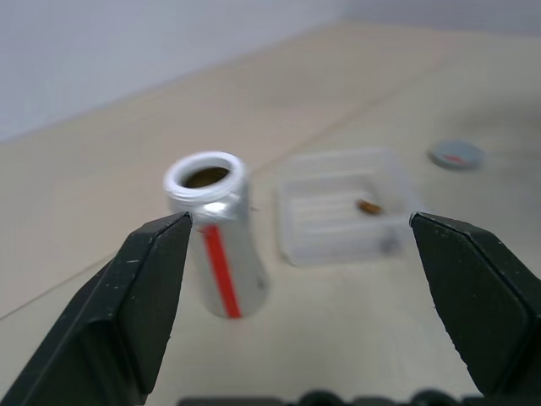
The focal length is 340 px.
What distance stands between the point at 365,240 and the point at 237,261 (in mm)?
112

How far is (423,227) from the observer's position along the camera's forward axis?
9.6cm

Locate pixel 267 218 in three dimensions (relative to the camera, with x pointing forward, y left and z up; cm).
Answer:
(30.1, 0.3, -1.3)

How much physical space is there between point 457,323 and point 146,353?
7.1 cm

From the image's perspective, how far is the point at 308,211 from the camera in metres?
0.301

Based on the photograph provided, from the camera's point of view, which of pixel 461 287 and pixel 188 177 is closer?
pixel 461 287

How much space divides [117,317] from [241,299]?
0.543 ft

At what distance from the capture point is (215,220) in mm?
177

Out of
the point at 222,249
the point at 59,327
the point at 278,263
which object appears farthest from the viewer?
the point at 278,263

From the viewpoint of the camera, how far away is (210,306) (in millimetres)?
227

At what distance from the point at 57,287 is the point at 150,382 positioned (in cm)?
24.8

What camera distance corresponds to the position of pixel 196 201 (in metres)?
0.170

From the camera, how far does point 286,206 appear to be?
0.308 meters

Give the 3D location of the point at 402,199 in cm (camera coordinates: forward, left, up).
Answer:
(30.3, -12.1, 0.5)

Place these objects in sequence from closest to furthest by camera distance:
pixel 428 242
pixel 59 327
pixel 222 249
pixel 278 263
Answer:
pixel 59 327, pixel 428 242, pixel 222 249, pixel 278 263

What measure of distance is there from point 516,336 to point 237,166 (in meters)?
0.148

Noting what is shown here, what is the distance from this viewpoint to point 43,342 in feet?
0.186

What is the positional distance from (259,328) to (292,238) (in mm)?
82

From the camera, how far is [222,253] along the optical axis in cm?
19.0

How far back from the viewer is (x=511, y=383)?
0.208ft

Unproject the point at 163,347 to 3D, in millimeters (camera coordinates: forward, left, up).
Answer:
(76, 25, -33)

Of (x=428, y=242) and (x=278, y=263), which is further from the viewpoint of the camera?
(x=278, y=263)
